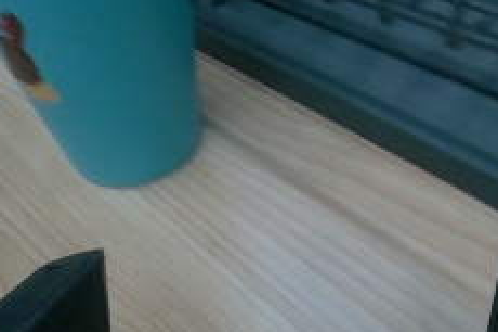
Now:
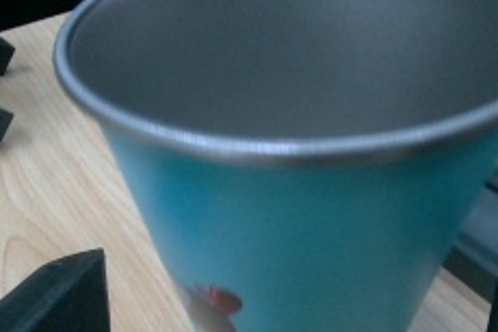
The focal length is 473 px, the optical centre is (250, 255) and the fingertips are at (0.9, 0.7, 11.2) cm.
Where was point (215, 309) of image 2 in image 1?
[10, 41]
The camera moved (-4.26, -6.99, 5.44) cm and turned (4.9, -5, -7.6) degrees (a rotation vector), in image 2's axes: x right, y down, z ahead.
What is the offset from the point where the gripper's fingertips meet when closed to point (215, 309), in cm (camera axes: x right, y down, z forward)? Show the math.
Match in image 1: (10, 41)
Lens distortion: small
Without the rotation = (10, 41) rotated by (-4.9, 5, 7.6) degrees = (92, 70)
Disparity in y = 70 - 309 = -239 px
Pixels from centre = 70 - 255 = -185 px
Depth = (focal length * move down - pixels from centre * move ahead) / disparity = (473 * (-6.99) - (-185) * 5.44) / (-239) = (-3306.27 - (-1006.4)) / (-239) = -2299.87 / (-239) = 9.6 cm
Right of the camera = (x - centre x) * depth / focal length = (215 - 250) * 9.6 / 473 = -0.7 cm
Down from the camera = (y - centre y) * depth / focal length = (309 - 255) * 9.6 / 473 = 1.1 cm
Offset = (right, down, depth) - fingertips = (-0.7, 1.1, 9.6) - (0.9, 0.7, 11.2) = (-1.6, 0.4, -1.6) cm
If I closed now, would that point be between the fingertips? yes
